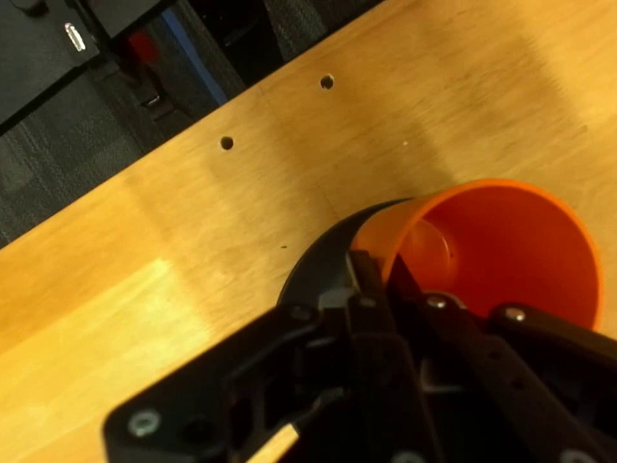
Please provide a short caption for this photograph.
Robotic gripper at an orange cup

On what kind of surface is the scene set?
The scene is set on a light brown wooden tabletop.

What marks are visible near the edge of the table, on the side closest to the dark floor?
Two small round holes

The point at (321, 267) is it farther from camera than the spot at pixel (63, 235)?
no

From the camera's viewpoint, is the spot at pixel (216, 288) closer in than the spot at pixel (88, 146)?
yes

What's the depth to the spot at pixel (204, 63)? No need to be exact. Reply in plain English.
The z-distance from the camera to the spot at pixel (204, 63) is 107 centimetres.

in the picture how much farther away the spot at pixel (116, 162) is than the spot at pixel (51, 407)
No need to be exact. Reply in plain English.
The additional distance from the camera to the spot at pixel (116, 162), beyond the spot at pixel (51, 407), is 75 centimetres.

